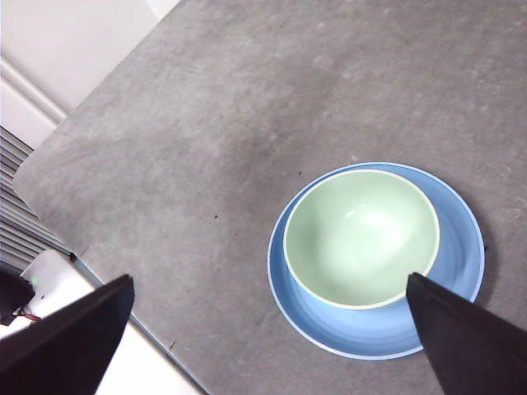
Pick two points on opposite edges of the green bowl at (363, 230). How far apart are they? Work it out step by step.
Physical size ≈ 13.8 cm
Edges: (308, 291), (414, 185)
Size in the image = √((414 - 308)² + (291 - 185)²) = 150 px
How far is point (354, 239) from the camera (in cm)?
38.9
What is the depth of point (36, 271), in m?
0.546
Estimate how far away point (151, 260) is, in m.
0.476
